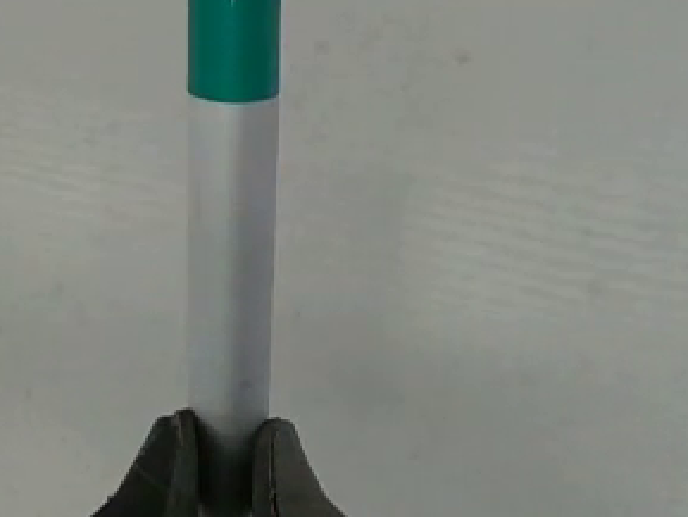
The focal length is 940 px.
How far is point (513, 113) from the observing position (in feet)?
0.948

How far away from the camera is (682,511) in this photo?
276mm

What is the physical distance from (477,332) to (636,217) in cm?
5.6

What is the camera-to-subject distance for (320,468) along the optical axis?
0.288m

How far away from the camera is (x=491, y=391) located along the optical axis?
0.284m

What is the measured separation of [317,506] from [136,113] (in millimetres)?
223

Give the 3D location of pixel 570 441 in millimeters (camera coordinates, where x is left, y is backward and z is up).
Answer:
(-65, -280, -54)

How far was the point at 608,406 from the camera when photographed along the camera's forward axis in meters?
0.280

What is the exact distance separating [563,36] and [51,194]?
16.8 cm

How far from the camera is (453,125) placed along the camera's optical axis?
0.291 meters

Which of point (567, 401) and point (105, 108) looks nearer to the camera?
point (567, 401)

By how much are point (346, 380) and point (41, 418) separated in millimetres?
102

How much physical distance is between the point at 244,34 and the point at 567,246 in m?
0.182

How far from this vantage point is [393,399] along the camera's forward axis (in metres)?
0.287

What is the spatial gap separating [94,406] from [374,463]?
9.2 centimetres

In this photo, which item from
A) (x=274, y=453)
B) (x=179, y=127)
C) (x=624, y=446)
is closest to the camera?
(x=274, y=453)

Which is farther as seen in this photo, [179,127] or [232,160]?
[179,127]

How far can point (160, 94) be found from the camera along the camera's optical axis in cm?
30.2

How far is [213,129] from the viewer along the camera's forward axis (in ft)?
0.407

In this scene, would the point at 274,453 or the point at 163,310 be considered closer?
the point at 274,453

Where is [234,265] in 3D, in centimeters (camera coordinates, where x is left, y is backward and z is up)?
(1.5, -12.9, -0.1)

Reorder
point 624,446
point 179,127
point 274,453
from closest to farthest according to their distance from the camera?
point 274,453, point 624,446, point 179,127

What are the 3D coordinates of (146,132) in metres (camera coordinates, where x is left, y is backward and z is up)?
(0.065, -0.302, 0.041)
